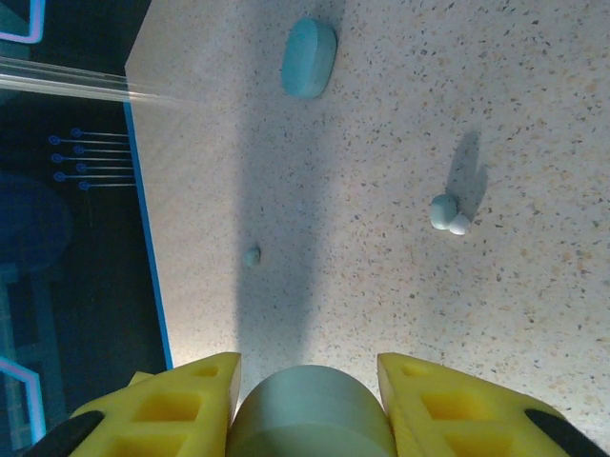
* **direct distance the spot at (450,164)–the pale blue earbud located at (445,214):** 1.3 inches
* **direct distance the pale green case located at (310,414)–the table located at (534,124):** 7.5 inches
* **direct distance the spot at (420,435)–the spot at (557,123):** 7.3 inches
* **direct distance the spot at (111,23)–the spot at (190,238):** 16.0 inches
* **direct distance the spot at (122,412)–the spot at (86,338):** 28.8 inches
